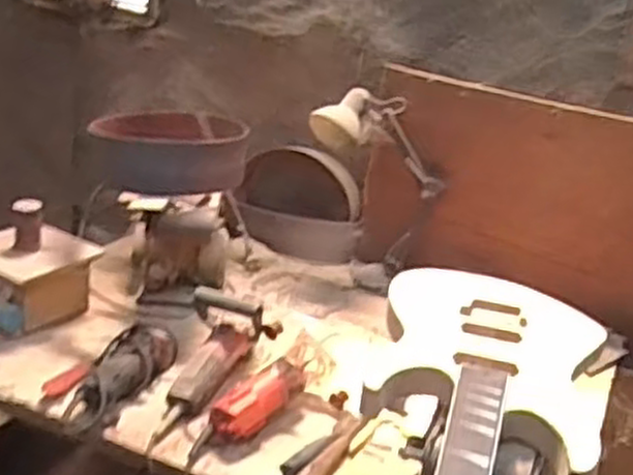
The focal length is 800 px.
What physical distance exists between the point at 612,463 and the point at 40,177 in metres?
1.581

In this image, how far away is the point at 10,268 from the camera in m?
1.473

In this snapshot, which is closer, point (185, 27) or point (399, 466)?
point (399, 466)

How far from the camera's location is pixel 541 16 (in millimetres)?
1779

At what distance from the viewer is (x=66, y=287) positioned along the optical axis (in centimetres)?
154.7

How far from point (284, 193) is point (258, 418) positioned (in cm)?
79.6

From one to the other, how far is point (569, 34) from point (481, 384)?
1146 millimetres

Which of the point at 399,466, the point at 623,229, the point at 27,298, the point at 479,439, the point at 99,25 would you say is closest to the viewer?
the point at 479,439

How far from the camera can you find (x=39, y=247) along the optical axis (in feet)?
4.978

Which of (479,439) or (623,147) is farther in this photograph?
(623,147)

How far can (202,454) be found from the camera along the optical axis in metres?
1.219

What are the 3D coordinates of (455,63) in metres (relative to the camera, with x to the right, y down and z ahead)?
(0.324, -0.402, 1.853)

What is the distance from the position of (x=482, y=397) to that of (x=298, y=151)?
1.156m

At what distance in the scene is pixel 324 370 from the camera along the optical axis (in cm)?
137.5

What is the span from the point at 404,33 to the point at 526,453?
1.209 meters

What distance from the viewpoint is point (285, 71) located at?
1.913 m

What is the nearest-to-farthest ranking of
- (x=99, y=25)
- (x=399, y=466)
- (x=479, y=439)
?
(x=479, y=439) → (x=399, y=466) → (x=99, y=25)

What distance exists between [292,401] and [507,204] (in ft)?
2.211

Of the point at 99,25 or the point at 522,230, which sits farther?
the point at 99,25

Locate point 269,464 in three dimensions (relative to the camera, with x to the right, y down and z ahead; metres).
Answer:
(-0.070, 0.345, 1.227)

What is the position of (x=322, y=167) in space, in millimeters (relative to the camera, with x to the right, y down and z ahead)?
(16, -167, 1925)

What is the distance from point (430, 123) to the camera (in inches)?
68.24

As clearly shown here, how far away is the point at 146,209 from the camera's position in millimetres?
1437
